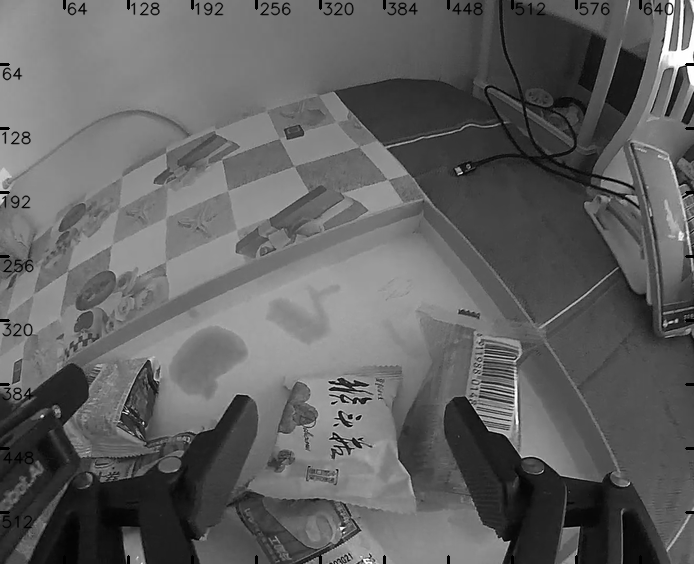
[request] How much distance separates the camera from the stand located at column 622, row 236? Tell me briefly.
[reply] Roughly 227 mm.
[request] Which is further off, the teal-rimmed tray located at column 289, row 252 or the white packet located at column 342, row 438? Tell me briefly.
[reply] I'd go with the teal-rimmed tray.
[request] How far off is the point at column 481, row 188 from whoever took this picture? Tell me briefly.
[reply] It's about 268 mm away.
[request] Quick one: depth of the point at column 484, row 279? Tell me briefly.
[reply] 189 mm from the camera.
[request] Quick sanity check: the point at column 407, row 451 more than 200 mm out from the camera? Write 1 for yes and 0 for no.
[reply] 0
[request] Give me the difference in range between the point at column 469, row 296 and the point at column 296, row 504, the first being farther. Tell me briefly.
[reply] It's 90 mm farther away.
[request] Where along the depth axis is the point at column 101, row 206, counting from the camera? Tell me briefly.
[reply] 308 mm or so.
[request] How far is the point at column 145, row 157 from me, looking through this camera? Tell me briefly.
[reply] Its depth is about 349 mm.
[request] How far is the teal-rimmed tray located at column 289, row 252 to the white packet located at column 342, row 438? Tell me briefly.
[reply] Around 119 mm, point to point.
